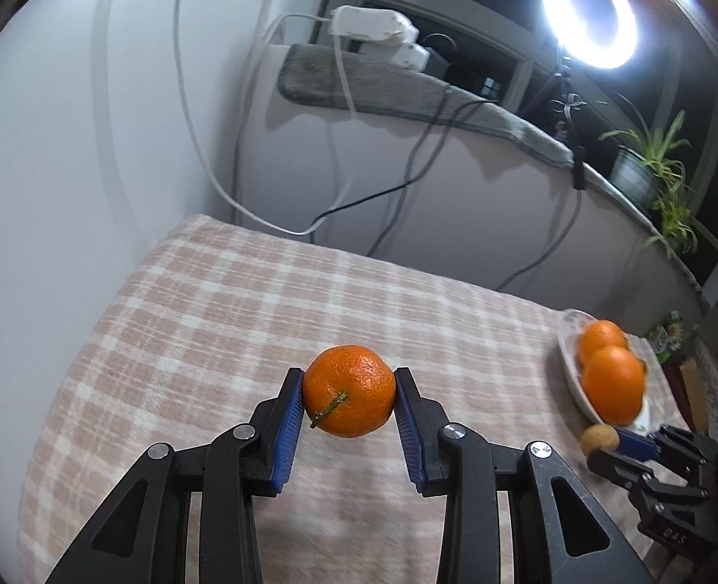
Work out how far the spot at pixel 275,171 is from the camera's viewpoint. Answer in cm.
38.6 cm
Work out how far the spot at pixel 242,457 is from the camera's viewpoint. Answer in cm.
6.7 cm
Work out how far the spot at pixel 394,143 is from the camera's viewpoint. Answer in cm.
35.9 cm
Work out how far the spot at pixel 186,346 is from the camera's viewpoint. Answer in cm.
16.5 cm
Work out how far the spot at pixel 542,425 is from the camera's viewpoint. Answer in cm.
19.3 cm
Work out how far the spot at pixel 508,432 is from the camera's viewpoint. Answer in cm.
18.2 cm
